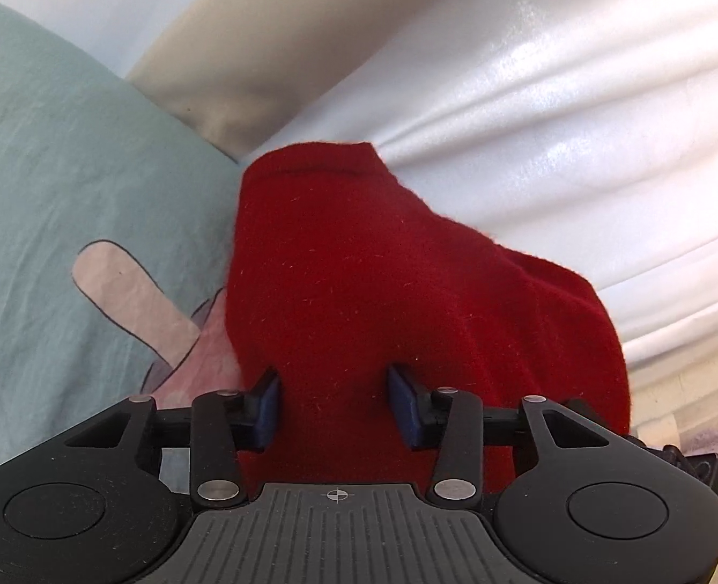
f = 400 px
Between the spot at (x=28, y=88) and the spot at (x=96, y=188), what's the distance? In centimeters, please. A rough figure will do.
8
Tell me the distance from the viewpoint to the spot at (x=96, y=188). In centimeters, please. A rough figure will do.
18
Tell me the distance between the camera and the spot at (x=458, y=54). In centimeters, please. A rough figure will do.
22
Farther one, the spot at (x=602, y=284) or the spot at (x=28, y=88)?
spot at (x=602, y=284)
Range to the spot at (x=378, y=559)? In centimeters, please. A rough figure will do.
5
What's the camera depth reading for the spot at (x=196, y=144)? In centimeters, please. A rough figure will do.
26
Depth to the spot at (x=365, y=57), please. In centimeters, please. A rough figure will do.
23
